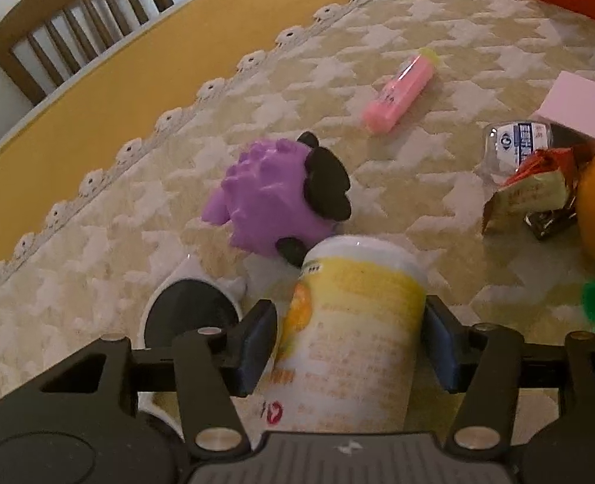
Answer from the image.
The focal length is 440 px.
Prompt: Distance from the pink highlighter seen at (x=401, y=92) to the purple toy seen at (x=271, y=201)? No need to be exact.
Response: 97mm.

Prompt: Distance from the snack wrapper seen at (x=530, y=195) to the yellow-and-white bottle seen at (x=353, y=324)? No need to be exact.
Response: 83mm.

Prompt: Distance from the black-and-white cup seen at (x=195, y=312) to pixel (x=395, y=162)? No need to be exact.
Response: 114mm.

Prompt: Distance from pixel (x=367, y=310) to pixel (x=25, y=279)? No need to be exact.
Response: 238mm.

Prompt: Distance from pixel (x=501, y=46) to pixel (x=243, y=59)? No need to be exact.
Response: 174mm.

